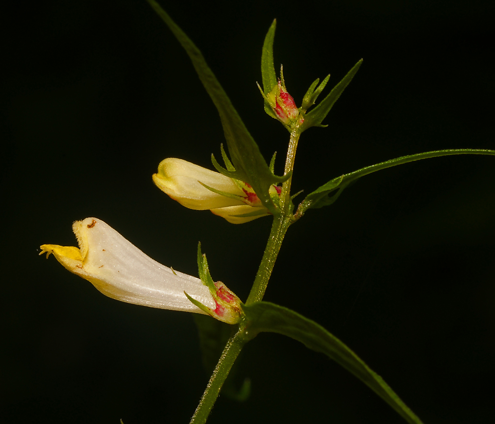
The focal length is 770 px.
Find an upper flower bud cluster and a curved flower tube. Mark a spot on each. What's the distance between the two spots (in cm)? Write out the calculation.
Upper flower bud cluster: pixel (282, 103), depth ≈ 5.8 cm
Curved flower tube: pixel (137, 274), depth ≈ 5.9 cm
Difference across the image ≈ 1.7 cm
Depth difference = 5.9 - 5.8 = 0.1 cm
Straight-line distance = √(difference across the image² + depth difference²) = √(1.7² + 0.1²) = 1.7 cm
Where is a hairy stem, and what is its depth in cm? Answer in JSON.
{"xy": [219, 375], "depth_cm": 5.4}
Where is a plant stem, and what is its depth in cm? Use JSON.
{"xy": [254, 293], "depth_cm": 5.4}
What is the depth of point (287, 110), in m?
0.057
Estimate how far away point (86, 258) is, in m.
0.058
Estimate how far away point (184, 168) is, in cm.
6.1
